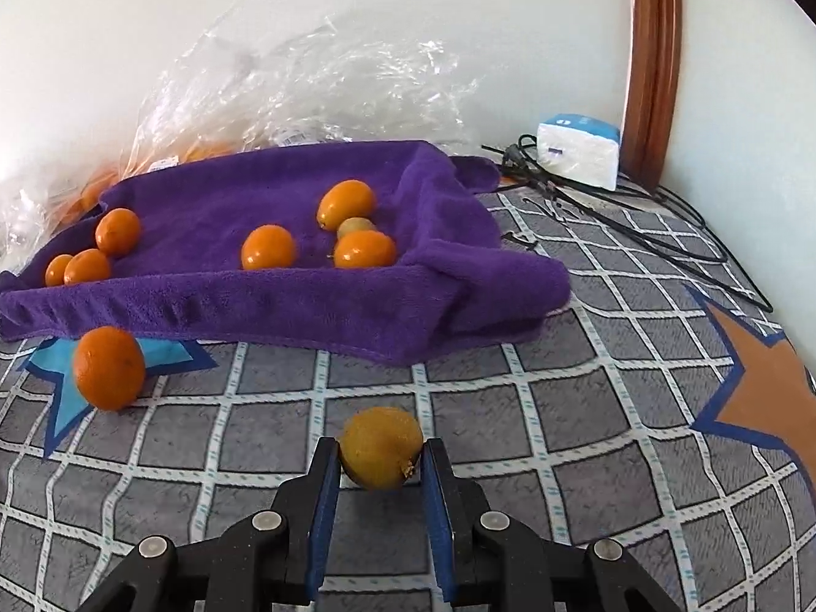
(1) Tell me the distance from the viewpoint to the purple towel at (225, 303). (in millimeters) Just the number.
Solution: 167
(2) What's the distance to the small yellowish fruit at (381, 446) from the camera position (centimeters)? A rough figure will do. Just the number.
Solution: 10
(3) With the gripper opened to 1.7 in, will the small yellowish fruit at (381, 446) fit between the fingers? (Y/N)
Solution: Y
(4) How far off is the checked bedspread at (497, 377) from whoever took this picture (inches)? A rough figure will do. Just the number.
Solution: 6
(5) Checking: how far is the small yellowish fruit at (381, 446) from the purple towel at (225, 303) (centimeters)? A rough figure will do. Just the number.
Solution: 11
